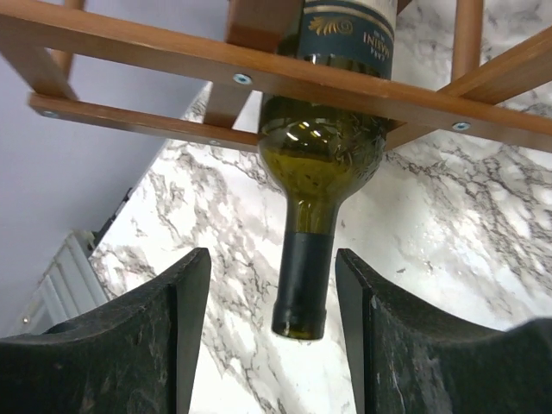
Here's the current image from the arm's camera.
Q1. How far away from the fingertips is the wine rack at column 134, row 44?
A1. 3.8 inches

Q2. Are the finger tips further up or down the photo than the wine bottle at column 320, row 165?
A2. down

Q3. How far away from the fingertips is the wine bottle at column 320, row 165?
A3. 2.6 inches

